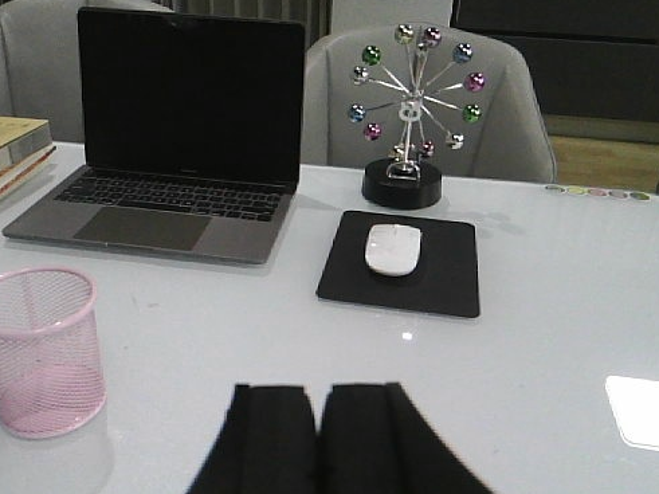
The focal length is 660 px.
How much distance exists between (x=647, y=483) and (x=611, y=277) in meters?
0.30

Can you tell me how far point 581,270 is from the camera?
0.74 m

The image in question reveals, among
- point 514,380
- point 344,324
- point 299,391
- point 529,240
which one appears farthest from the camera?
point 529,240

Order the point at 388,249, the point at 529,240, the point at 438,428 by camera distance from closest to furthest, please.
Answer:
the point at 438,428 < the point at 388,249 < the point at 529,240

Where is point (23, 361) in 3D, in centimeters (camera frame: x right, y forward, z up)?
(-21.1, 45.1, -7.9)

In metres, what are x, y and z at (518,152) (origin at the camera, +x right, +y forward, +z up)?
(0.285, 1.014, 0.143)

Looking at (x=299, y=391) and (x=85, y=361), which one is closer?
(x=299, y=391)

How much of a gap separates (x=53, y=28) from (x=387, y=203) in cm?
78.8

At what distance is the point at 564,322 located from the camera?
65.2 cm

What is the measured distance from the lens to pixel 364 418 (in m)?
0.11

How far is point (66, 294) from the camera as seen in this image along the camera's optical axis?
1.691 feet

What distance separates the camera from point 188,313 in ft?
2.09

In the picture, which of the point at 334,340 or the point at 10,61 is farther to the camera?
the point at 10,61

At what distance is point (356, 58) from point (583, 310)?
60.9cm

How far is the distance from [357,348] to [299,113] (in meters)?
0.38

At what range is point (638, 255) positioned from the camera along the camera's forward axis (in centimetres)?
77.7

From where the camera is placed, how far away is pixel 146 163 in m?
0.91

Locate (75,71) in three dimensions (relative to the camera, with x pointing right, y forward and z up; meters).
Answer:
(-0.487, 1.267, 0.336)

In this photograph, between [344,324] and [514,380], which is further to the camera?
[344,324]

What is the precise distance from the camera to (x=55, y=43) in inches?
49.06

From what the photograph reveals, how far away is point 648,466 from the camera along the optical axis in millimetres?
497

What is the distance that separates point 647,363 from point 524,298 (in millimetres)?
129

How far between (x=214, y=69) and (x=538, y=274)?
473 mm
